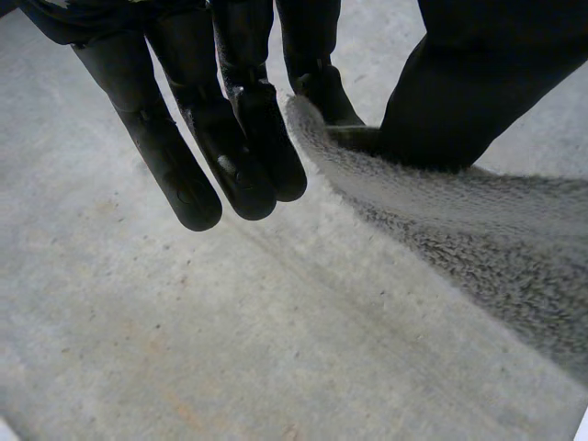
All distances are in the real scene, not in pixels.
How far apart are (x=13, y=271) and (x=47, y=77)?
557 millimetres

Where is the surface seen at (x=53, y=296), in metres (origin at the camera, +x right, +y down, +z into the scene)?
(-0.511, 0.154, 0.757)

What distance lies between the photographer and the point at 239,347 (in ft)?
2.35

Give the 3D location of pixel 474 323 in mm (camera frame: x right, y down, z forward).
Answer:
(371, 207, 739)

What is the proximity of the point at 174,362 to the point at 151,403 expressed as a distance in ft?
0.27

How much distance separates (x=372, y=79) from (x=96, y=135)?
74.1cm

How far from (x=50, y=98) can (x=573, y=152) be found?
1357mm

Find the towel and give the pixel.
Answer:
(478, 239)

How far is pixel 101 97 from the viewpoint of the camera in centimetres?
96.3

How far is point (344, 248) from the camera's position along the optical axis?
0.80 m

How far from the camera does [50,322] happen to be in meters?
0.74

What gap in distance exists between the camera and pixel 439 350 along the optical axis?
2.354ft

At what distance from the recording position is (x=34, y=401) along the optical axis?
0.68 metres

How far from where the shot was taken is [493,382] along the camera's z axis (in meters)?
0.69

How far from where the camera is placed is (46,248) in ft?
2.62
